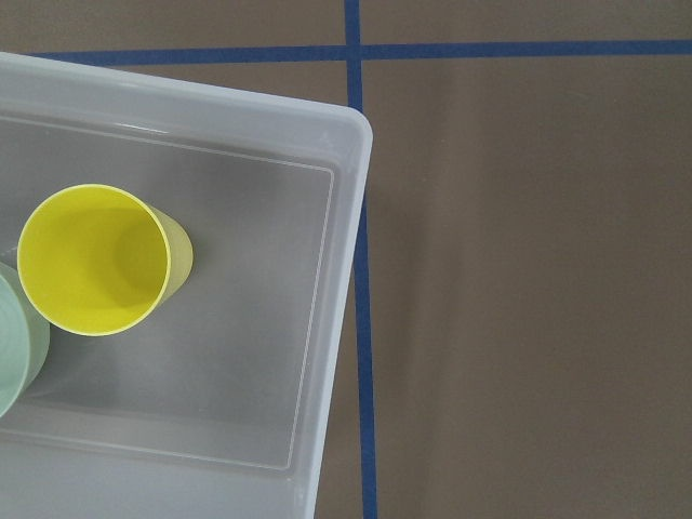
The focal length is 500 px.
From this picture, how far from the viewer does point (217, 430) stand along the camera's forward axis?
34.3cm

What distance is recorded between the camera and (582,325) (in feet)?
1.145

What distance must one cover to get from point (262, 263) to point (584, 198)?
225 mm

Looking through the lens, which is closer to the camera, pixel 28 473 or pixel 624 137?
pixel 28 473

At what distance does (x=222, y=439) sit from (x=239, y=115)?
0.704 feet

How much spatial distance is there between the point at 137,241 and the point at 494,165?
246mm

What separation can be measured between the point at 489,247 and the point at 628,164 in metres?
0.112

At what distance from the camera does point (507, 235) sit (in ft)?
1.132

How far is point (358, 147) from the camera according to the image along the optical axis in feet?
0.837

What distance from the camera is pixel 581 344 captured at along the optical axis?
34.9cm

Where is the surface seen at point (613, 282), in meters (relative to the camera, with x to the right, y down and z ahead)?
(0.185, 0.014, 0.349)

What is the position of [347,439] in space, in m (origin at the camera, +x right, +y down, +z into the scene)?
(0.001, 0.122, 0.346)

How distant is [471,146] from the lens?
343mm

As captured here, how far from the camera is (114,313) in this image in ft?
0.961

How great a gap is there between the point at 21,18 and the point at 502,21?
1.055 ft

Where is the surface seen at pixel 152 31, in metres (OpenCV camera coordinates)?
(-0.129, -0.154, 0.334)

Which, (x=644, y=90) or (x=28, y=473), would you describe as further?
(x=644, y=90)

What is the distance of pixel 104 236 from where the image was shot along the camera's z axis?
1.039ft

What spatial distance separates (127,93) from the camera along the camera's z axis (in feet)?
0.838

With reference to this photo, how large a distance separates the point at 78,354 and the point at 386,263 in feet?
0.712
